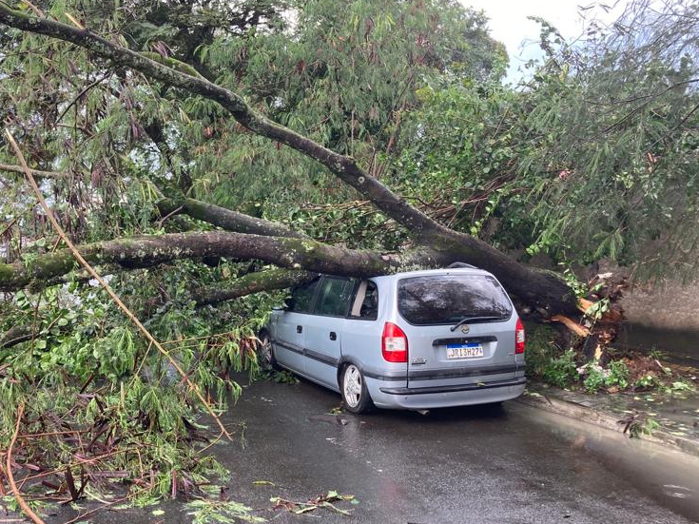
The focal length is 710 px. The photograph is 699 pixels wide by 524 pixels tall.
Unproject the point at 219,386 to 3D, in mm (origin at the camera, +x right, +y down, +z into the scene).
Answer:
(-1152, 1100, 6203)

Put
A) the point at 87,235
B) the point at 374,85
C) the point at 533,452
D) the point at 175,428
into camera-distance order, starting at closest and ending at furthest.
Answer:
the point at 175,428 < the point at 533,452 < the point at 87,235 < the point at 374,85

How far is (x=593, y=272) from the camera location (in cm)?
1154

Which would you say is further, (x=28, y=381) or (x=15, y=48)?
(x=15, y=48)

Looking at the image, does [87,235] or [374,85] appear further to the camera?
[374,85]

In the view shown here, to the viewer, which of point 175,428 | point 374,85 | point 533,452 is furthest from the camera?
point 374,85

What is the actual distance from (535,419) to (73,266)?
515cm

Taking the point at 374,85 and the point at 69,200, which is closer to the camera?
the point at 69,200

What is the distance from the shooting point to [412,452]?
6524 millimetres

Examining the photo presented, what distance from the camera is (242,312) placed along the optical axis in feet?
31.9

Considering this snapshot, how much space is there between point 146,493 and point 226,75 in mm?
10396

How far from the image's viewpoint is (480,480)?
5725mm

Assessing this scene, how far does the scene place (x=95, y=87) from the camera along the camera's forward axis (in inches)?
312

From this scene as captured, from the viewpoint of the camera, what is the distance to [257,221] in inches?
364

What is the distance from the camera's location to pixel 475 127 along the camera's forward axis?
432 inches

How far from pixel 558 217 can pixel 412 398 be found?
3018 mm

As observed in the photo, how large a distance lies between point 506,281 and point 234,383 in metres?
5.40

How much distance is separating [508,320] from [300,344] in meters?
2.83

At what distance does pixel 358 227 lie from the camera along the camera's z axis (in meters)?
10.5

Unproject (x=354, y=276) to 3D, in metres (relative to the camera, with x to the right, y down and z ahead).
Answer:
(0.05, 0.18, 8.72)

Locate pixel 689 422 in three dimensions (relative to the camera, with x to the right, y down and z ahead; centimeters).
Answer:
(343, 162, 732)

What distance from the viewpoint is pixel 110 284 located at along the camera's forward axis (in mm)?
8020

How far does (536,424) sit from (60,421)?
4.86 metres
